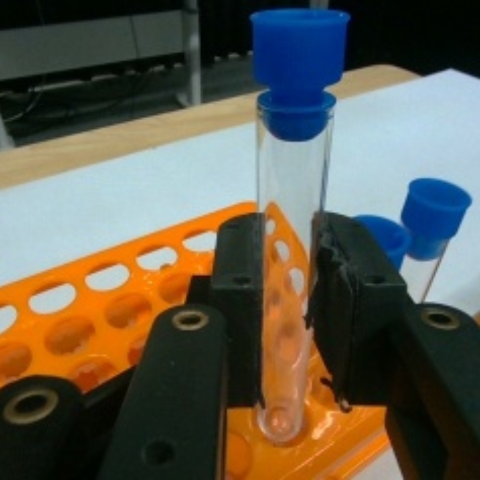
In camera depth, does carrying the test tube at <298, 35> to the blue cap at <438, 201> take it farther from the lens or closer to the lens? farther
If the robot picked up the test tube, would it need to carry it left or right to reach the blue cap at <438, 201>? right
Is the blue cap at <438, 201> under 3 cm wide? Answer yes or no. yes
